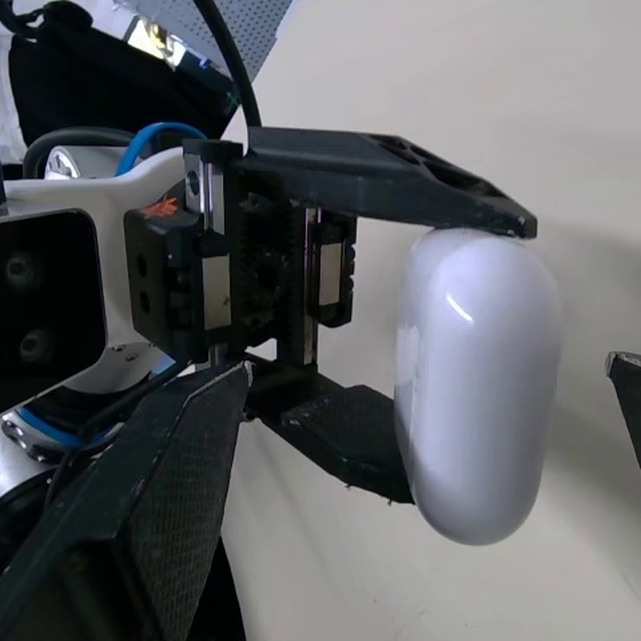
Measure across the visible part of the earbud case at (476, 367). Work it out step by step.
True size ≈ 5.1 cm
Endpoints: (459, 542), (490, 234)
Apparent size = √((490 - 459)² + (542 - 234)²) = 310 px
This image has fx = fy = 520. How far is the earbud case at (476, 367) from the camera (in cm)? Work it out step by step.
Distance from the camera = focal length × true size / apparent size = 520 × 5.1 / 310 = 8.6 cm
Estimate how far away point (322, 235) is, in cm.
14.8
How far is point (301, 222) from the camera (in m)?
0.144
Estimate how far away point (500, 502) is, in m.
0.084
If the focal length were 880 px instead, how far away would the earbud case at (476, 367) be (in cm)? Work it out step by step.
Distance from the camera = focal length × true size / apparent size = 880 × 5.1 / 310 = 14.5 cm
